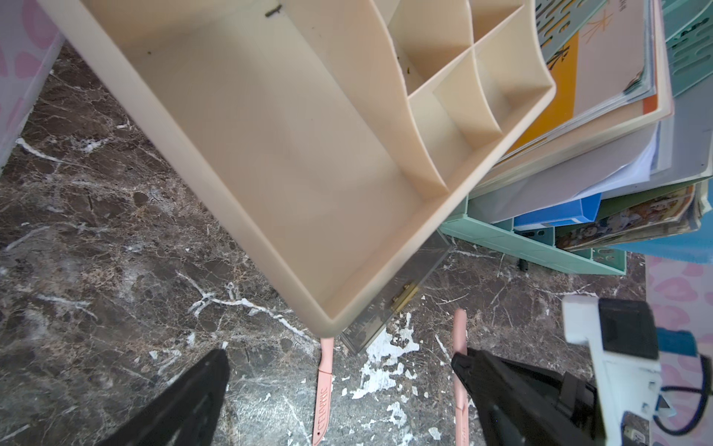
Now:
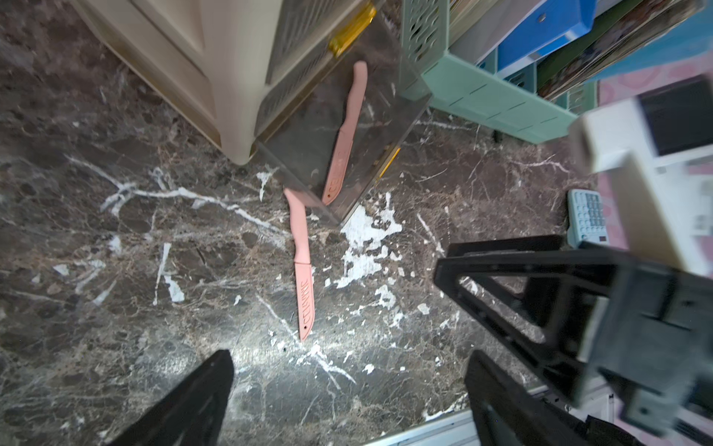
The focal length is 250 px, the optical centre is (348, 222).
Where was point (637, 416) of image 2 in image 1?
out of view
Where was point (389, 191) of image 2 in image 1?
[410, 311]
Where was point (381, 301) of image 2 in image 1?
[392, 418]
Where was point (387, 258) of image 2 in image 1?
[402, 375]
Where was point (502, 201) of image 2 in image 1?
[526, 329]
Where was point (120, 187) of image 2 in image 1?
[204, 296]
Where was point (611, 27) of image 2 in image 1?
[620, 211]
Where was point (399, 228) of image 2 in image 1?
[416, 347]
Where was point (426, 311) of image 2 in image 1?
[437, 436]
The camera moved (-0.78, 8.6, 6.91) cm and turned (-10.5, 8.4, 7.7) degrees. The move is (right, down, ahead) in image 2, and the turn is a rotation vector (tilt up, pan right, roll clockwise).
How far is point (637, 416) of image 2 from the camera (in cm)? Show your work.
In image 1: out of view, so can't triangulate
Estimated depth ≈ 10.4 cm
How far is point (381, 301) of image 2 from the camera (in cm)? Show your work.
In image 1: (392, 418)
Lens distortion: small, but non-square pixels can throw off triangulation
Estimated depth ≈ 33.8 cm
